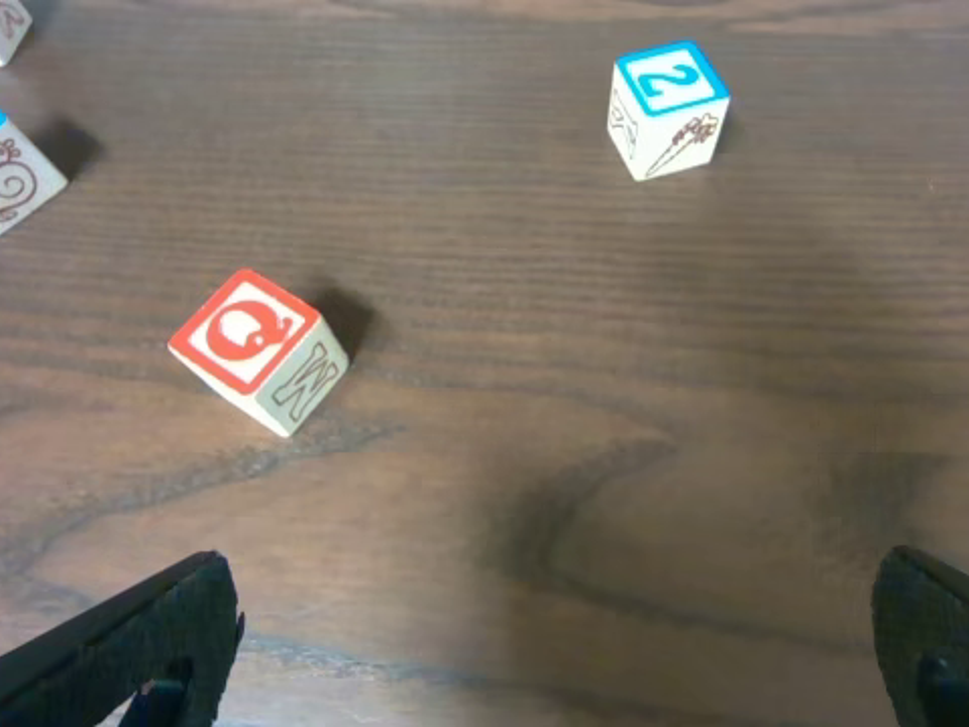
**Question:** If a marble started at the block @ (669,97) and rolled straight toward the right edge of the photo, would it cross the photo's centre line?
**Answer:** no

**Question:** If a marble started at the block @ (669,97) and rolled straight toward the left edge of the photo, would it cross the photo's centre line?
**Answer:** yes

